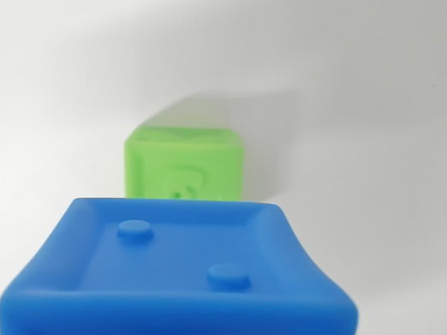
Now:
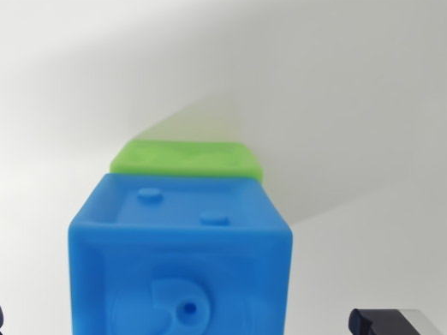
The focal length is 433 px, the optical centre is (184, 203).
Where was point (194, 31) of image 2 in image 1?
[190, 37]
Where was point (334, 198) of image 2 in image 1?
[307, 175]
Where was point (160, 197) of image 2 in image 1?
moved
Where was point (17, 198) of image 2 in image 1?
[44, 175]
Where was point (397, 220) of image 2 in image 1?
[359, 193]
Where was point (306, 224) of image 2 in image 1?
[284, 197]
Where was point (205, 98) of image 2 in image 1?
[200, 92]
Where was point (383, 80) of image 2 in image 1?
[345, 77]
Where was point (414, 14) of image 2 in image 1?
[369, 22]
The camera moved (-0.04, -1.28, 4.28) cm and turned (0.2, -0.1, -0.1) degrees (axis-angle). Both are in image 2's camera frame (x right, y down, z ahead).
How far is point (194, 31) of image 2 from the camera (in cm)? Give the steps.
In image 1: (190, 37)
Lens distortion: small
Without the rotation = (190, 37) rotated by (-0.2, 0.1, 0.1) degrees = (191, 39)
Disparity in y = 39 − 31 = 8 px, too small to triangulate
Depth by eye ≈ 18.8 cm
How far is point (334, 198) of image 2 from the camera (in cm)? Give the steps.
In image 1: (307, 175)
Lens distortion: small
Without the rotation = (307, 175) rotated by (-0.2, 0.1, 0.1) degrees = (308, 177)
Disparity in x = 308 − 334 = -26 px
Pixels from centre = 308 − 184 = 124 px
Depth = (focal length × move right − pixels from centre × move ahead) ÷ disparity = (433 × (-0.04) − 124 × 4.28) ÷ (-26) = (-17.32 − 530.72) ÷ (-26) = -548.04 ÷ (-26) = 21.1 cm
